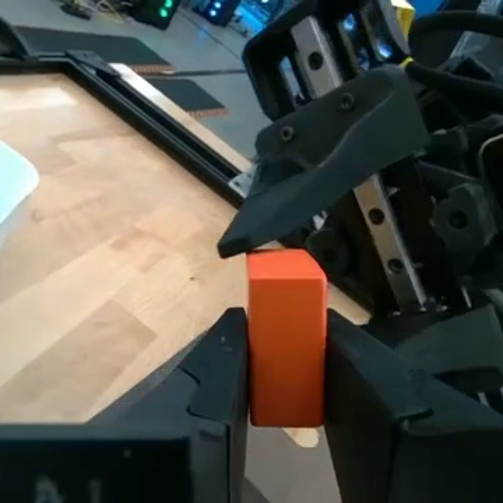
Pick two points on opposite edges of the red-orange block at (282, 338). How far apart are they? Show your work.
Physical size: about 1.5 cm
Opposite edges: (248, 338), (326, 338)
Size in pixels = 326 - 248 = 78 px
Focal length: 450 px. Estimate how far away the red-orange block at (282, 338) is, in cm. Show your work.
Distance from the camera = focal length * physical size / size in pixels = 450 * 1.5 / 78 = 8.7 cm
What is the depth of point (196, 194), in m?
0.572
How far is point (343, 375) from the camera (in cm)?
7.7
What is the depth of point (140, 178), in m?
0.528
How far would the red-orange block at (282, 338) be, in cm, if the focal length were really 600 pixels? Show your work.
Distance from the camera = focal length * physical size / size in pixels = 600 * 1.5 / 78 = 11.5 cm
